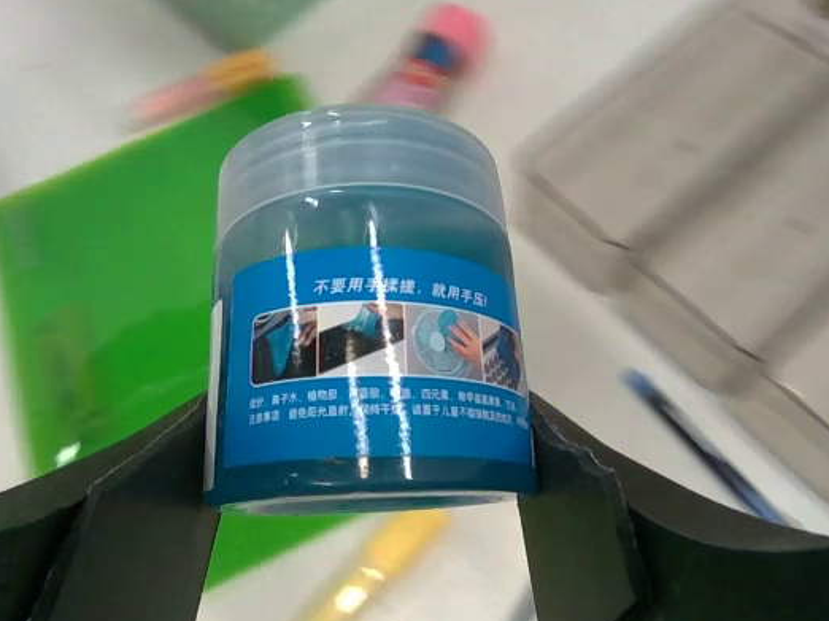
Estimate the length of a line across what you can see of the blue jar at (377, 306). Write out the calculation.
Real span ≈ 5.7 cm
Opposite edges: (213, 314), (514, 301)
Span in the image = √((514 − 213)² + (314 − 301)²) = 301 px
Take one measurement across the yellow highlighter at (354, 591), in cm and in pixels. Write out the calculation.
Real span ≈ 2.3 cm
Opposite edges: (336, 573), (368, 604)
Span in the image = √((368 − 336)² + (604 − 573)²) = 45 px
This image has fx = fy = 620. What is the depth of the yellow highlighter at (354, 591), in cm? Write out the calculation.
Depth = focal length × real span ÷ span in the image = 620 × 2.3 ÷ 45 = 31.7 cm
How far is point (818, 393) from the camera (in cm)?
32.3
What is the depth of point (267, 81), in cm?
45.8
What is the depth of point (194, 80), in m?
0.454
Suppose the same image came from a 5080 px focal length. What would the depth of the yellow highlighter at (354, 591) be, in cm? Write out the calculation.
Depth = focal length × real span ÷ span in the image = 5080 × 2.3 ÷ 45 = 259.6 cm
